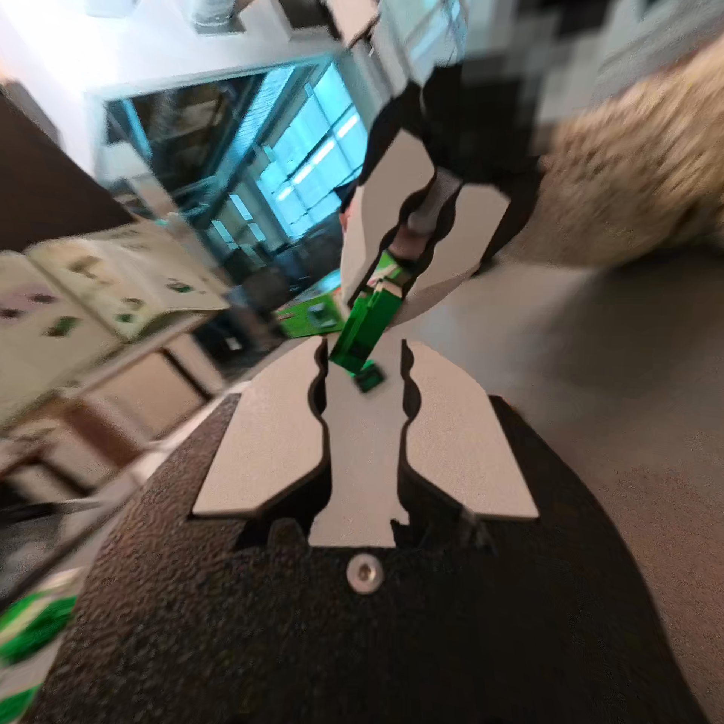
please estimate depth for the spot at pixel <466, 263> 0.148 m
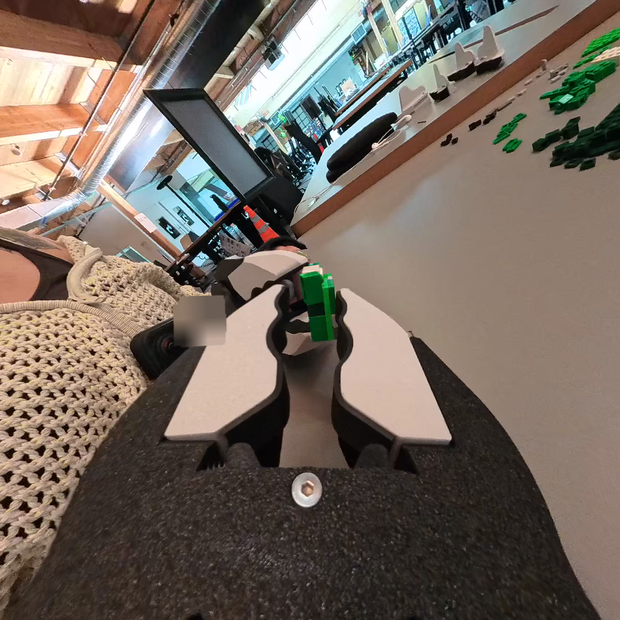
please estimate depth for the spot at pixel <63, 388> 0.174 m
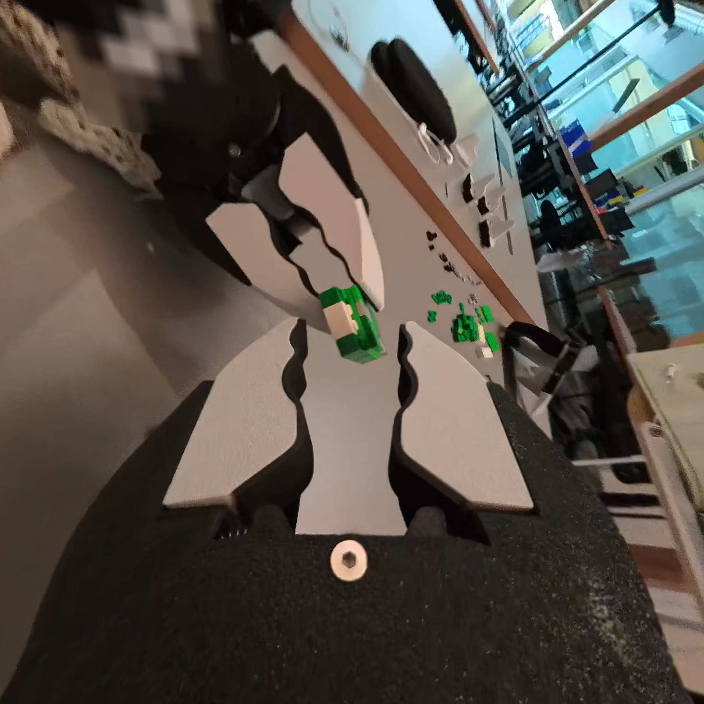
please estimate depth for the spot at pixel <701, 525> 0.310 m
